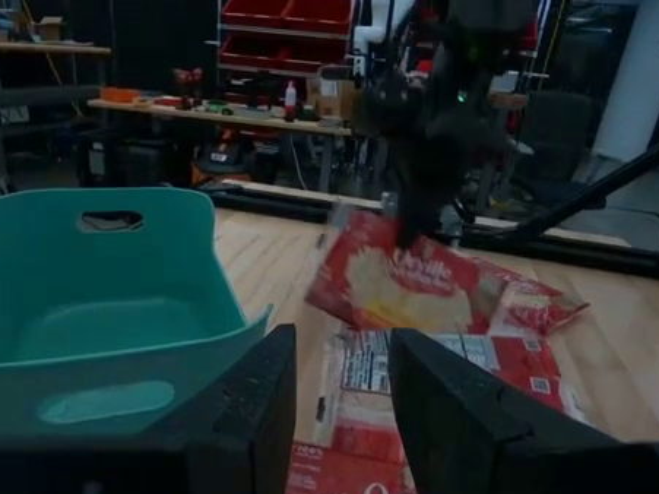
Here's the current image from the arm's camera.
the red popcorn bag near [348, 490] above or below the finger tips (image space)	Below
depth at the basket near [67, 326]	17.0 inches
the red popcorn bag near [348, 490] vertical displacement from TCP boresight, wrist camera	Down: 6.7 inches
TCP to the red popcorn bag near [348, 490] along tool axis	5.0 inches
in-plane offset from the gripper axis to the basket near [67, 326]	Left: 9.1 inches and down: 5.6 inches
